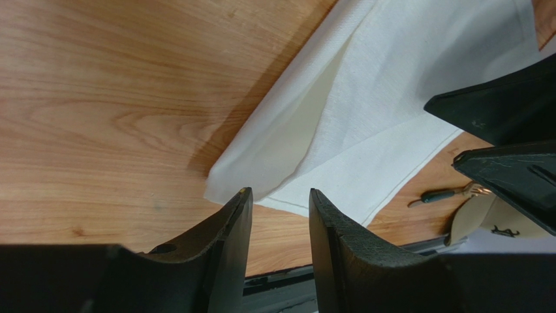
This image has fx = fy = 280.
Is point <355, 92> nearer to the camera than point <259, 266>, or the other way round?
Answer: point <355, 92>
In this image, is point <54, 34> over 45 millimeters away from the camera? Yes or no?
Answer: yes
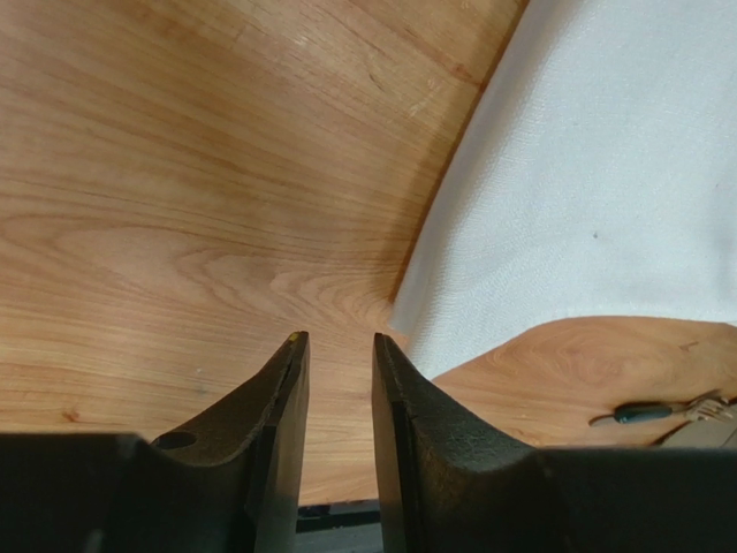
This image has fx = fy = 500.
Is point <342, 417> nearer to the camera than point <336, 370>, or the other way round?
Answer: point <336, 370>
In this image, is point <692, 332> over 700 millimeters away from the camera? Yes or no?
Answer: no
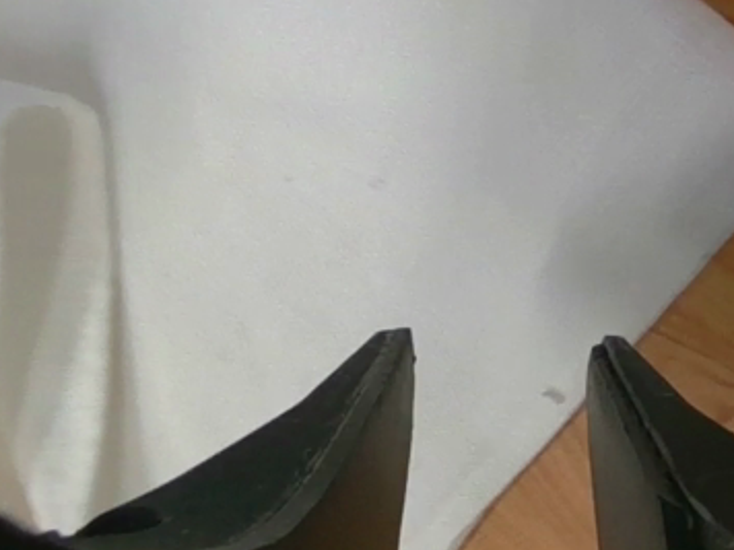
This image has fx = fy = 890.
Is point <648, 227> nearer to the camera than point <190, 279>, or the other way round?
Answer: point <648, 227>
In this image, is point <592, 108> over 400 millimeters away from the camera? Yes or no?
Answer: no
